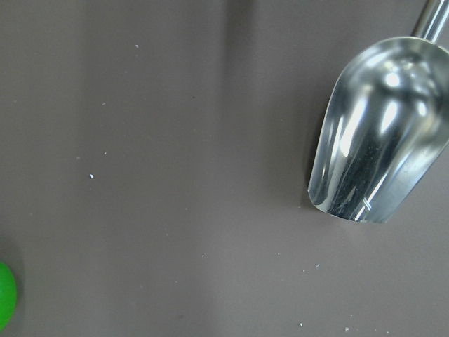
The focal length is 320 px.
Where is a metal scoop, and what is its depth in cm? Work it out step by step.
Position in the image: (379, 134)
Edge pixels: (364, 221), (408, 36)
Apparent span = sqrt((408 - 364)^2 + (221 - 36)^2) = 190 px
Actual span ≈ 14.2 cm
Distance = focal length * actual span / apparent span = 320 * 14.2 / 190 = 23.9 cm
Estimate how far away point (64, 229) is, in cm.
28.7
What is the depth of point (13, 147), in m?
0.28
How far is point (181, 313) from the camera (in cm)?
29.0
